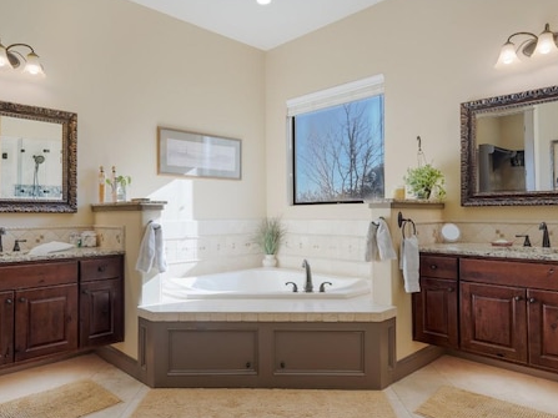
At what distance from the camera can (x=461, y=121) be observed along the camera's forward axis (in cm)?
353

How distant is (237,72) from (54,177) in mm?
2382

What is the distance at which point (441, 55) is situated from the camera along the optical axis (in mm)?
3667

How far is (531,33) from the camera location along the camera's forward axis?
3.22m

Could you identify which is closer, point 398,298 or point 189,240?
point 398,298

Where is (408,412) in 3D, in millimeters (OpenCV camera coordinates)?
(785, 1237, 2527)

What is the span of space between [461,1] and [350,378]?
3.19m

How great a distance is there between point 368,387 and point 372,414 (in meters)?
0.33

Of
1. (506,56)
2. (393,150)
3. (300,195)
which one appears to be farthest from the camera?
(300,195)

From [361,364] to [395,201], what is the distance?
117cm

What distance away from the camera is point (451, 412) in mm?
2527

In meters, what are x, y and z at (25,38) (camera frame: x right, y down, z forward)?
(-2.05, -1.38, 3.19)

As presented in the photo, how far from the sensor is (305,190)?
4758 mm

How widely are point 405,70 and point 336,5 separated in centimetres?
95

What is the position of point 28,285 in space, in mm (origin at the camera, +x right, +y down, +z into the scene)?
(-1690, 513, 2659)

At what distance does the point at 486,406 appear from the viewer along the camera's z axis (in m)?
2.61

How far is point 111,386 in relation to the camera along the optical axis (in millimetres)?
2820

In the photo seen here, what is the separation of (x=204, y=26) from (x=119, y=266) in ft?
9.02

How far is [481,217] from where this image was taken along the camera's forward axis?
3447mm

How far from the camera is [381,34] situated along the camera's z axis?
404 cm

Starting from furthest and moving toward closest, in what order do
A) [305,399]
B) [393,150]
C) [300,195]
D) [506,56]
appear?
[300,195]
[393,150]
[506,56]
[305,399]

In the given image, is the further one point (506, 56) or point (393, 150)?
point (393, 150)
